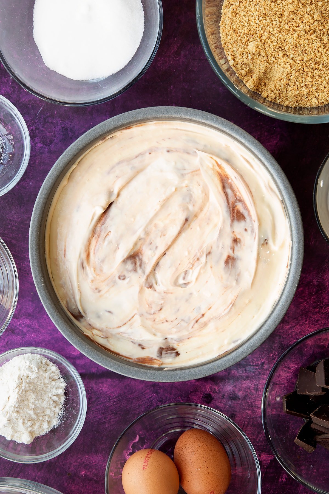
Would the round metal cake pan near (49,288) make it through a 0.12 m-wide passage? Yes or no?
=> No
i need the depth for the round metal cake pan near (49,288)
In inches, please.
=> Somewhere near 17.0 in.
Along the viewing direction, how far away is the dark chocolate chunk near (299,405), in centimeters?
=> 45.6 cm or so.
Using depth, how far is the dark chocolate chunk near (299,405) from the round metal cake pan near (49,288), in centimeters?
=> approx 23.1 cm
